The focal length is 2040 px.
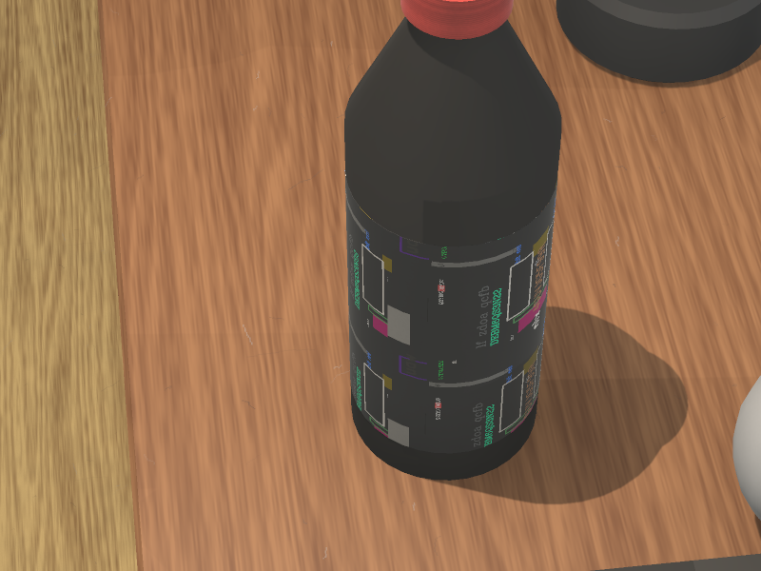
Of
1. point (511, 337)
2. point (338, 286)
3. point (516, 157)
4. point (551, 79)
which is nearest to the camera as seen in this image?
point (516, 157)

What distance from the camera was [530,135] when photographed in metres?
0.558

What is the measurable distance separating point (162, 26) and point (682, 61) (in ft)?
0.662

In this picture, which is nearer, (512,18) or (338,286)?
(338,286)

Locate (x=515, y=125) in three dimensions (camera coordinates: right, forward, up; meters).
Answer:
(0.036, 0.553, 0.043)

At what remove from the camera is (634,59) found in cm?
76.4

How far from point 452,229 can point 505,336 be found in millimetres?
56

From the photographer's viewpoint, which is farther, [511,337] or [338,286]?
[338,286]

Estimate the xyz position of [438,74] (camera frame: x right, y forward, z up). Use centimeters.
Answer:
(1.5, 54.2, 5.6)

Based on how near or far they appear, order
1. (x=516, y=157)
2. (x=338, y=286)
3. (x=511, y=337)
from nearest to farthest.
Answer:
(x=516, y=157), (x=511, y=337), (x=338, y=286)

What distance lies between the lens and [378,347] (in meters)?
0.619

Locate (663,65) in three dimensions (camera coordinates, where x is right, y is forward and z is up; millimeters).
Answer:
(106, 763, 82)

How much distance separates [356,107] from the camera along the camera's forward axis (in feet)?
1.866

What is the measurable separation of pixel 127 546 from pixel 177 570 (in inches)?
43.04

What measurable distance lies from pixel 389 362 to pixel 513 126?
0.100 metres

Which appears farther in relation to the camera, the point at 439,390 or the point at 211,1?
the point at 211,1

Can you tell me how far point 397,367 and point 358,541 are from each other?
0.061 meters

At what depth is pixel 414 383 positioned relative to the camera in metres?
0.621

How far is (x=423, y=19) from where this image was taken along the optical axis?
0.531 m

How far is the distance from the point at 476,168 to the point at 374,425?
0.419ft

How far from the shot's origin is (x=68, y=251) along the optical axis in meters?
1.924

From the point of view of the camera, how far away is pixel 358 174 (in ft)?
1.873

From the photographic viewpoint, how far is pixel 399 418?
63.8cm
